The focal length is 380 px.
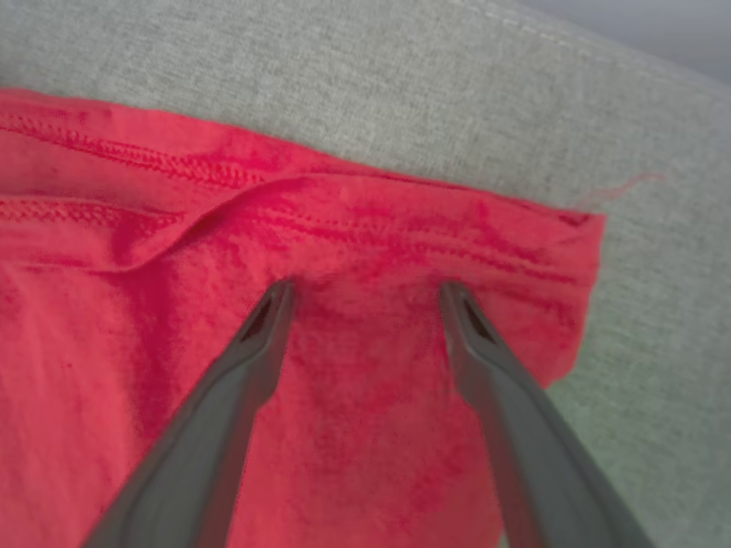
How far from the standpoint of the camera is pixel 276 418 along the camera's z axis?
0.344 feet

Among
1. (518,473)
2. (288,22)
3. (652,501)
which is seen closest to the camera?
(518,473)

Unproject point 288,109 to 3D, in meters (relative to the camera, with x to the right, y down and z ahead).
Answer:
(-0.025, -0.054, 0.119)

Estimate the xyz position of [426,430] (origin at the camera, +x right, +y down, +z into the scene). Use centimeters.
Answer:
(1.7, 4.3, 10.3)

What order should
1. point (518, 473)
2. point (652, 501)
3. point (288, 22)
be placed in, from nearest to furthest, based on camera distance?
point (518, 473) → point (652, 501) → point (288, 22)

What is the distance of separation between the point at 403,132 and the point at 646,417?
111 millimetres

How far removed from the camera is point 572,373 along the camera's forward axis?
107 millimetres

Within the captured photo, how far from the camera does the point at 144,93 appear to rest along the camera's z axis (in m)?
0.12

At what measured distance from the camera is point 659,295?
0.11m

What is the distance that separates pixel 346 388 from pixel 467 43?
0.380 feet

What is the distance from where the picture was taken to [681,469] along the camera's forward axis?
0.10m

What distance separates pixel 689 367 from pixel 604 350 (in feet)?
0.08

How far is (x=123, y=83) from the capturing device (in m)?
0.12

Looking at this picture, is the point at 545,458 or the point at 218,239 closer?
the point at 545,458

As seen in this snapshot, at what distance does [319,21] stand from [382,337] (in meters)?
0.11

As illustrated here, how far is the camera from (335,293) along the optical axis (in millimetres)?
108

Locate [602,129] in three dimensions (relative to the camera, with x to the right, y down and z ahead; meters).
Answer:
(0.075, -0.046, 0.115)

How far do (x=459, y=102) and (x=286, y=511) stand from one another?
13.4 centimetres

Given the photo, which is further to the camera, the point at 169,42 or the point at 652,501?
the point at 169,42

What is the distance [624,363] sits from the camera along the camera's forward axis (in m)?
0.11

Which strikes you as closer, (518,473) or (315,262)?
(518,473)

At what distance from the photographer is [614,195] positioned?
0.370ft

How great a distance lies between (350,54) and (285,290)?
0.08 meters
